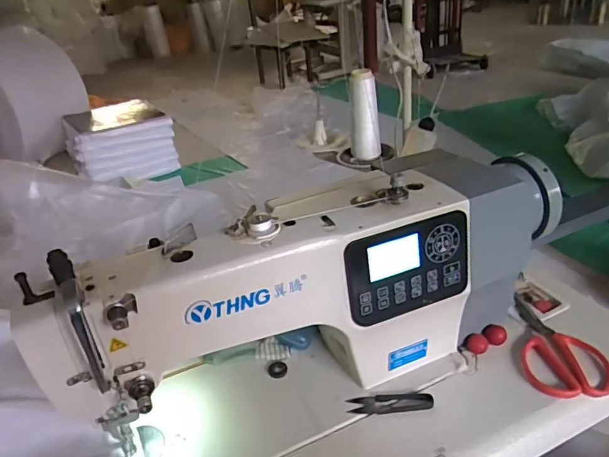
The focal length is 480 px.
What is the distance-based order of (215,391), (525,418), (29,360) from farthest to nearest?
(215,391), (525,418), (29,360)

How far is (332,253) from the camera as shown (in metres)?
0.48

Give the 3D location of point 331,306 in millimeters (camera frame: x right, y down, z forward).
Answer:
(28, 83, 509)

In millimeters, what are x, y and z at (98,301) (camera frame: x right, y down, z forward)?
(-178, 63, 417)

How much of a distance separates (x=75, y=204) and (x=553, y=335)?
4.063ft

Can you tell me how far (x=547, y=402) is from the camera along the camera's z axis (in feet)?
1.83

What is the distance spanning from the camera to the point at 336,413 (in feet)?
1.87

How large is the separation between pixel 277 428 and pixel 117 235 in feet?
2.73

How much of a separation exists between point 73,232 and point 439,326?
3.653ft

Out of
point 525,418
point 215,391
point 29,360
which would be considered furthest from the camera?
point 215,391

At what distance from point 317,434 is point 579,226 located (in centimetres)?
155.8

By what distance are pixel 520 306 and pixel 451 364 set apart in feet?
0.54

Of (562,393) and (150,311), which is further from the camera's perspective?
(562,393)

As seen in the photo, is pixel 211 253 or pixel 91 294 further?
pixel 211 253

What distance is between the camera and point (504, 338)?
25.05 inches

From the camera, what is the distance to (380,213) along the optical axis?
512 mm

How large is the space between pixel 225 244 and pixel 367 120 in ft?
1.78

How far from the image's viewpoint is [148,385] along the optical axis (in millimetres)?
462

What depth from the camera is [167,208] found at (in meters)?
1.49

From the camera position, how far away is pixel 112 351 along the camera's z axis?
43.5 centimetres

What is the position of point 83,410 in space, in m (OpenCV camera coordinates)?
(-0.213, 0.176, 0.464)

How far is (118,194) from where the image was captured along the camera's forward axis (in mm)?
1389
